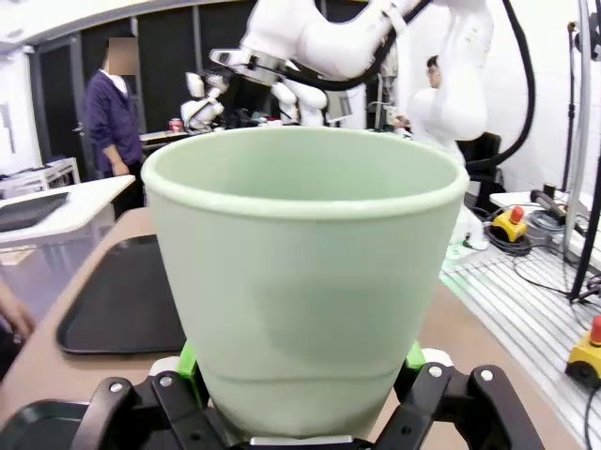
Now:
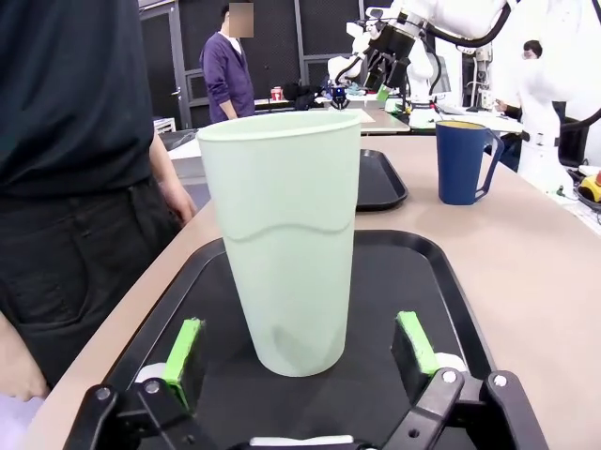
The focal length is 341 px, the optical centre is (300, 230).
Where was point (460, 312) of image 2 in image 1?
out of view
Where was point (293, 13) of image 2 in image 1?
[193, 40]
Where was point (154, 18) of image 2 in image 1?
[55, 50]
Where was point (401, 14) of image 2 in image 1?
[252, 58]
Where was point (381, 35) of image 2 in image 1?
[230, 85]
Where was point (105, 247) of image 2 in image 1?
out of view
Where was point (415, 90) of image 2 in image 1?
[307, 121]
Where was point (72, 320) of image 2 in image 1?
out of view
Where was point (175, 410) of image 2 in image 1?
on the gripper
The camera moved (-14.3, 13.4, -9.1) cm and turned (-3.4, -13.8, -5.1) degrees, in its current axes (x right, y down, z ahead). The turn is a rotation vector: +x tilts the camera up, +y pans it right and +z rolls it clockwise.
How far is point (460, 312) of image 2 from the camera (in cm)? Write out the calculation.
In image 1: out of view, so can't triangulate
Estimated depth ≈ 24.7 cm
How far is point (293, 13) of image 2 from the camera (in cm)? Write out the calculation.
In image 1: (193, 40)
Lens distortion: too large to triangulate
Estimated depth ≈ 389.2 cm
